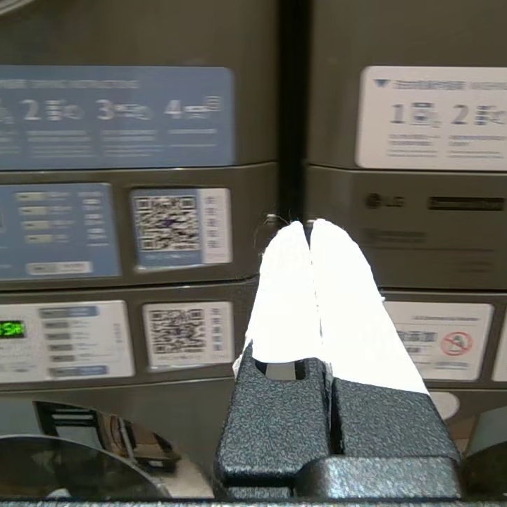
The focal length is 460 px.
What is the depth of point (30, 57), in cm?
41.3
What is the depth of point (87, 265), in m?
0.494
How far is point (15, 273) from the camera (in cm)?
48.9
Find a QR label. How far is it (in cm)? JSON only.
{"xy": [189, 326], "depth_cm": 54.2}
